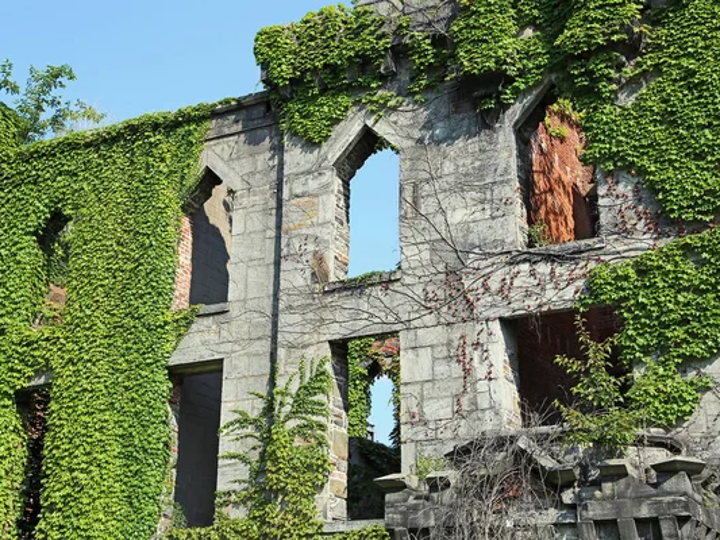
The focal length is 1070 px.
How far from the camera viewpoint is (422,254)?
13.9 m

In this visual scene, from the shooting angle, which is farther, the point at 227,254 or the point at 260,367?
the point at 227,254

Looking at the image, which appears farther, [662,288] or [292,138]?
[292,138]

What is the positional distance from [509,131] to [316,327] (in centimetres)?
361

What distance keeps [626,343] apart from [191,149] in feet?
24.2

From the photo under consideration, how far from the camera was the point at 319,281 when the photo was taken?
14.5 meters

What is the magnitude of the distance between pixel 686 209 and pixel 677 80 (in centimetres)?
168

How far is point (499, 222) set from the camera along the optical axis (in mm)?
13567

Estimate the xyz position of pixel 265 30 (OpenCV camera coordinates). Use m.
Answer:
(-1.39, -3.52, 15.76)

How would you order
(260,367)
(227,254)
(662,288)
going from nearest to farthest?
(662,288)
(260,367)
(227,254)

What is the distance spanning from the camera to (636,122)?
1305 centimetres

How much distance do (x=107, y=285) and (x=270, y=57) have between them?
411 cm

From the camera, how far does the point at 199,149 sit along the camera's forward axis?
16.2 m

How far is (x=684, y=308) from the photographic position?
12.1 m

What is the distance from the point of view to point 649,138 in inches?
509

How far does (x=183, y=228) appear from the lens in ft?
53.6

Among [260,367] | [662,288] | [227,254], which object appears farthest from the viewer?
[227,254]

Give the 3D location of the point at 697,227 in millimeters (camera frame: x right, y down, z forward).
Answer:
(3898, -491, 12410)

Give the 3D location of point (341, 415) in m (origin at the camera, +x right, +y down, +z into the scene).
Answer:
(-0.25, 1.91, 14.08)

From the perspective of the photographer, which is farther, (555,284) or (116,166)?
(116,166)

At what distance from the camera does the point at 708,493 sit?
10.8m

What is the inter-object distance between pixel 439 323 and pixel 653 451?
360 cm

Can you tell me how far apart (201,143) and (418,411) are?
567 centimetres
